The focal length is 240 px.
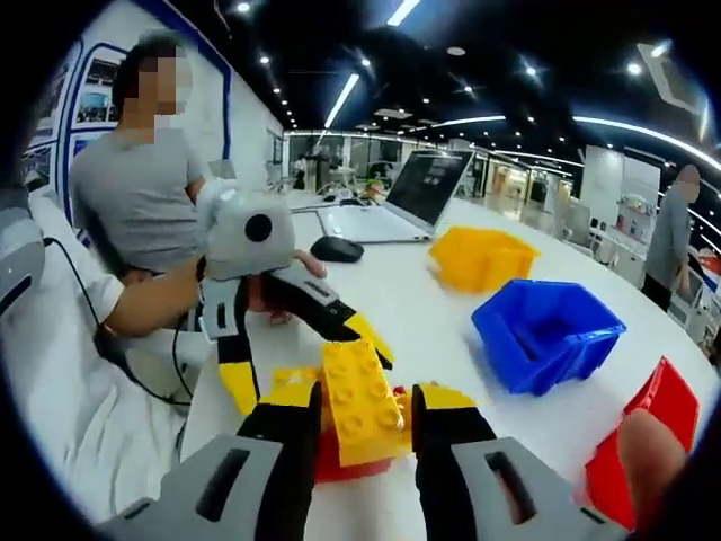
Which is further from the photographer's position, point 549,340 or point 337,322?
point 549,340

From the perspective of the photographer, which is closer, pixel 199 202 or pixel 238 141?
pixel 199 202

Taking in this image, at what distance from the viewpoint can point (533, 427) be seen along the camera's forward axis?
138mm

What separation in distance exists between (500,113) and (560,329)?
16.972 ft

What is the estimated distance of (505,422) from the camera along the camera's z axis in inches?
5.95

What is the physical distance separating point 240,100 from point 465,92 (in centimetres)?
390.7

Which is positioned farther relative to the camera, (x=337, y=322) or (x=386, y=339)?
(x=386, y=339)

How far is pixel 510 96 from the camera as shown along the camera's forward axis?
260.4 cm

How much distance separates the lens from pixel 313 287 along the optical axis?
0.197m

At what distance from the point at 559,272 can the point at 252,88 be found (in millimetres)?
5140

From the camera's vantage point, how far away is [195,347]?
0.283 metres

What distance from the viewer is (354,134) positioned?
5.301 metres

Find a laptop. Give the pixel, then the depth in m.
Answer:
(417,197), 0.645 m

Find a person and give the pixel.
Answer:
(135, 192)

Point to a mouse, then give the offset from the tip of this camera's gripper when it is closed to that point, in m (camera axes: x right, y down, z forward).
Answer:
(338, 248), offset (-0.059, -0.098, 0.289)

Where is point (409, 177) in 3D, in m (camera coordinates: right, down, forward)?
(0.144, -0.310, 0.725)

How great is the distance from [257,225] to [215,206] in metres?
0.041

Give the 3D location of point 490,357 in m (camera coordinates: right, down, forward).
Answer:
(0.138, 0.094, 0.225)

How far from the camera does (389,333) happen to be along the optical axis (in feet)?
0.857

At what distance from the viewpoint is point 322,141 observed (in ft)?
17.877
